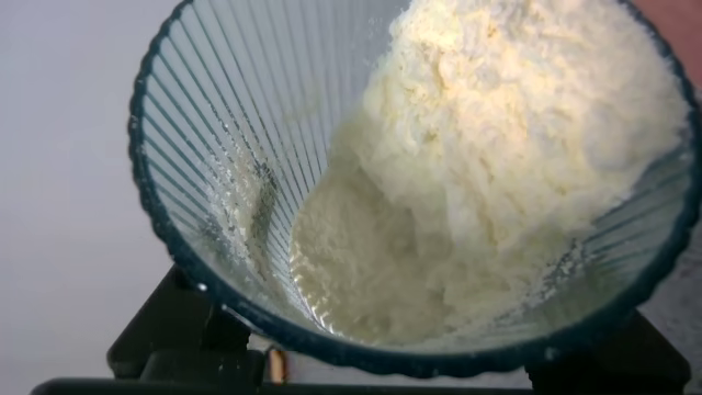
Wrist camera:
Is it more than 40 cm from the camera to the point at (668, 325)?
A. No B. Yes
A.
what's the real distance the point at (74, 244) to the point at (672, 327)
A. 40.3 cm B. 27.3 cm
A.
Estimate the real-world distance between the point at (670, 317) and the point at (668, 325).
0.4 cm.
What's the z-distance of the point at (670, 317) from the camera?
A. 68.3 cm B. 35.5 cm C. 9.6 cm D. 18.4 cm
D.
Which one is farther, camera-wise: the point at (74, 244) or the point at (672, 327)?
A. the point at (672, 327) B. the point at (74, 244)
B.
